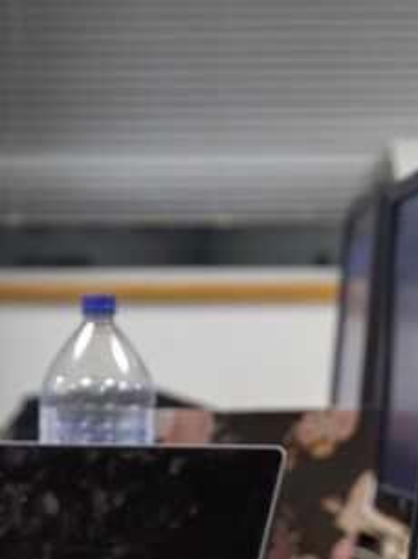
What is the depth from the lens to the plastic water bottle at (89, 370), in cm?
215.2
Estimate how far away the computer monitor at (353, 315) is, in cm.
247.3
